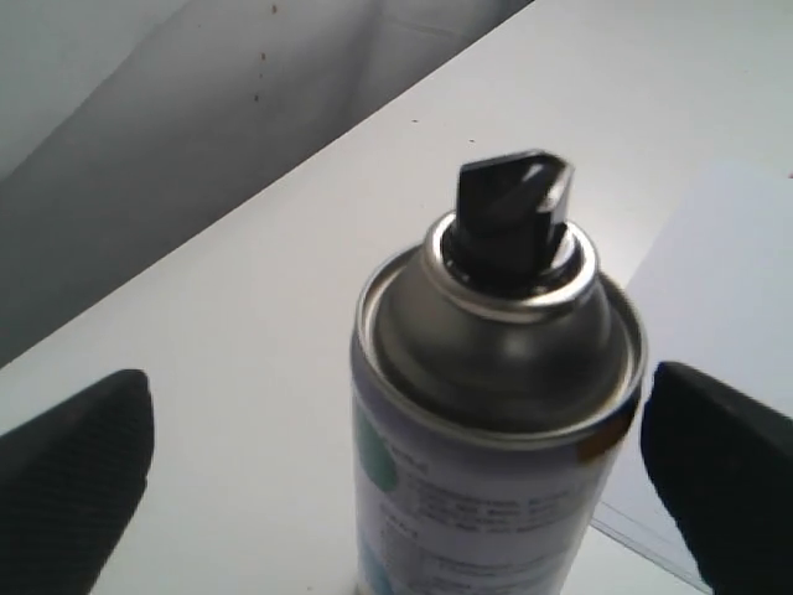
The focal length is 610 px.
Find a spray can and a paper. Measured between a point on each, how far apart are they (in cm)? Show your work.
Spray can: pixel (499, 352), depth ≈ 10.9 cm
Paper: pixel (711, 288), depth ≈ 33.8 cm
Gap across the image ≈ 15.6 cm
Depth gap = 33.8 − 10.9 = 22.9 cm
Total distance = √(gap across the image² + depth gap²) = √(15.6² + 22.9²) = 27.7 cm
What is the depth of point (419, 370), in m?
0.113
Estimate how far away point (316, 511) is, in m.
0.237
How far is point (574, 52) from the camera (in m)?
0.600
